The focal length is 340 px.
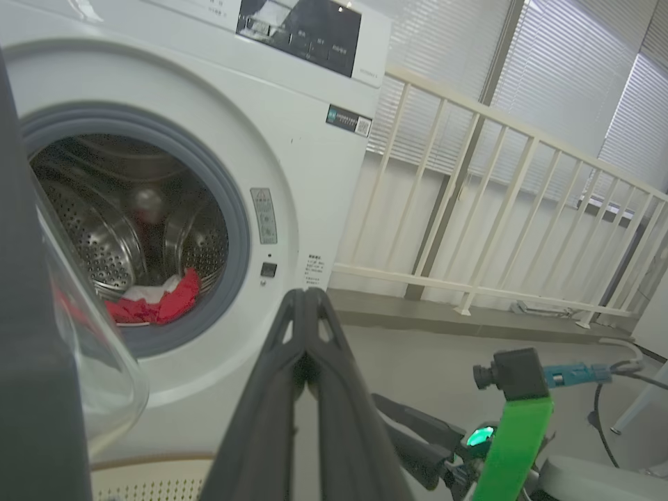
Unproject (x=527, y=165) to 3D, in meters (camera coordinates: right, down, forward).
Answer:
(0.900, -0.395, 1.627)

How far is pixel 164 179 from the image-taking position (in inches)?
25.20

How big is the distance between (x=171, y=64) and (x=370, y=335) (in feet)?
4.092

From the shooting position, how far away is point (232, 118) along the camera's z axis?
0.409 metres

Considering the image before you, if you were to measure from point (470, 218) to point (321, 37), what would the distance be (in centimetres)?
140.5

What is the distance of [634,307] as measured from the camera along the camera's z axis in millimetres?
2433

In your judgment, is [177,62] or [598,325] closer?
[177,62]

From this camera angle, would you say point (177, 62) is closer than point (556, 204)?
Yes

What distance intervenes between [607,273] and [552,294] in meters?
0.468

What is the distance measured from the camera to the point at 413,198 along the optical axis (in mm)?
1551

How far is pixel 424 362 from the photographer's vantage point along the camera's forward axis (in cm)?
133.9

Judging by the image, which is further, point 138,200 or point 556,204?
point 556,204

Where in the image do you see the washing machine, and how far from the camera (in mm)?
[305,174], 456 mm

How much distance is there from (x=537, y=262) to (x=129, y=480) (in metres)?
2.039

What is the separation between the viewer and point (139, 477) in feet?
1.584

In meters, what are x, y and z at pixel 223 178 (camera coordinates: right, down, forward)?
(-0.143, -0.093, 0.427)

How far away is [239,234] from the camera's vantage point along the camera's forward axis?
46.3cm

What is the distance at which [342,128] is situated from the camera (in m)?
0.455
